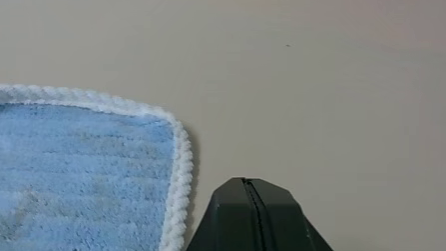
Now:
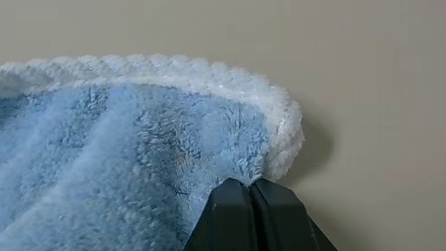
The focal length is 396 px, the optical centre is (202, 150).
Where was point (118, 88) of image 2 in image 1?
[53, 108]
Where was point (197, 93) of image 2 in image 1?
[101, 113]
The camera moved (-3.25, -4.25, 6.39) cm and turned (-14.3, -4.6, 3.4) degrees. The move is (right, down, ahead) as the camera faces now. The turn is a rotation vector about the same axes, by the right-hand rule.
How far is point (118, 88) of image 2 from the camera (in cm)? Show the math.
Same point in image 1: (53, 108)
Lens distortion: small
Without the rotation = (53, 108) rotated by (14.3, 4.6, -3.4) degrees = (76, 14)
Parallax in y = 14 - 88 = -74 px
Pixels from centre = 14 - 150 = -136 px
Depth = (focal length * move down - pixels from centre * move ahead) / parallax = (396 * (-4.25) - (-136) * 6.39) / (-74) = (-1683 - (-869.04)) / (-74) = -813.96 / (-74) = 11.0 cm
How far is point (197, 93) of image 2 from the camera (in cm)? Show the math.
Same point in image 1: (101, 113)
Lens distortion: small
Without the rotation = (101, 113) rotated by (14.3, 4.6, -3.4) degrees = (125, 16)
Parallax in y = 16 - 93 = -77 px
Pixels from centre = 16 - 150 = -134 px
Depth = (focal length * move down - pixels from centre * move ahead) / parallax = (396 * (-4.25) - (-134) * 6.39) / (-77) = (-1683 - (-856.26)) / (-77) = -826.74 / (-77) = 10.7 cm
